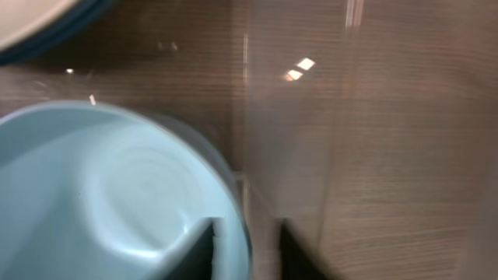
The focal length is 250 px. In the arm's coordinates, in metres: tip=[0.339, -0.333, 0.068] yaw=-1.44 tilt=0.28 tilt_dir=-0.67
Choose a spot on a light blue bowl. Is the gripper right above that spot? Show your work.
Light blue bowl: at (102, 194)
Going straight down, the gripper lands at: (225, 162)
Offset right in the image: about -0.079 m
Offset up in the image: about -0.019 m
Image right, in the arm's axes = (cos(yaw), sin(yaw)) = (cos(-1.44), sin(-1.44)) = (0.130, -0.991)
Image up, in the arm's axes = (-sin(yaw), cos(yaw)) = (0.991, 0.130)
Move = offset right * image right + offset up * image up = -0.079 * (0.130, -0.991) + (-0.019) * (0.991, 0.130) = (-0.029, 0.076) m
New position = tip + move = (0.339, -0.333) + (-0.029, 0.076) = (0.310, -0.257) m
Distance to move = sqrt((-0.029)^2 + 0.076^2) = 0.081 m
Lined up (within 0.02 m)? 0.081 >= 0.02, so no
